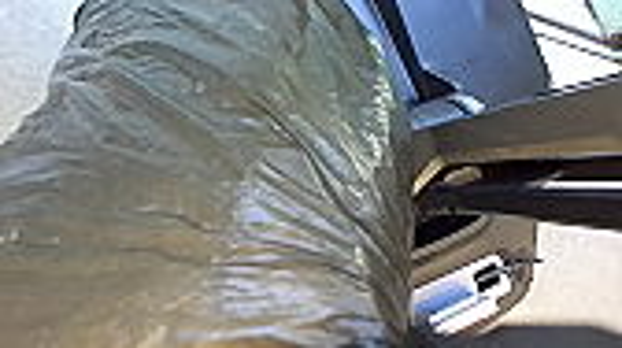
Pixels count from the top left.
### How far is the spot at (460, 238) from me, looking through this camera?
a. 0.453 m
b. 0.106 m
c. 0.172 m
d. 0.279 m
a. 0.453 m

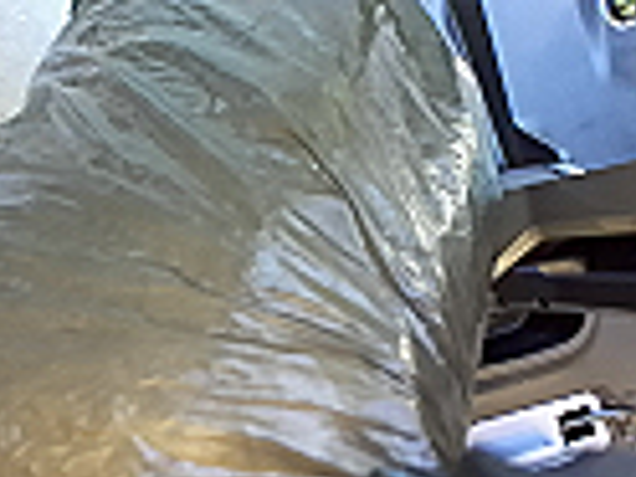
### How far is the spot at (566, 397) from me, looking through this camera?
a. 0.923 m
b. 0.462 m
b. 0.462 m

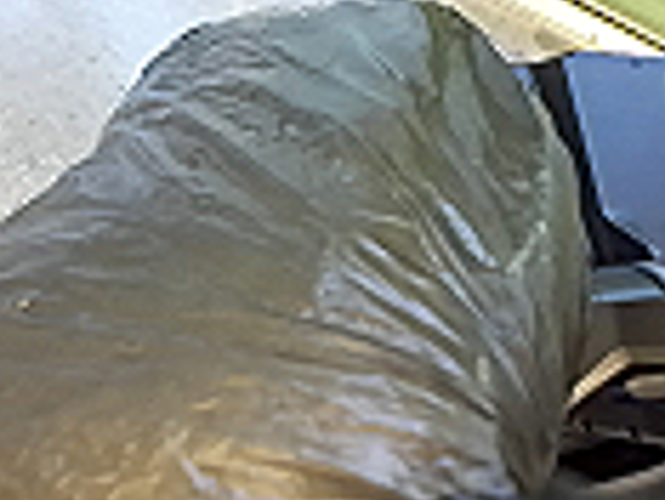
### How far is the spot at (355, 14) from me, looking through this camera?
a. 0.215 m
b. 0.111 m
a. 0.215 m

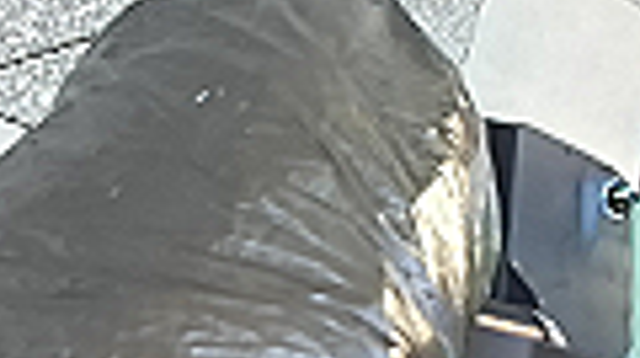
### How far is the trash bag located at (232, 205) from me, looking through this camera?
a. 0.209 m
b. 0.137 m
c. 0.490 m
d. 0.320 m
b. 0.137 m

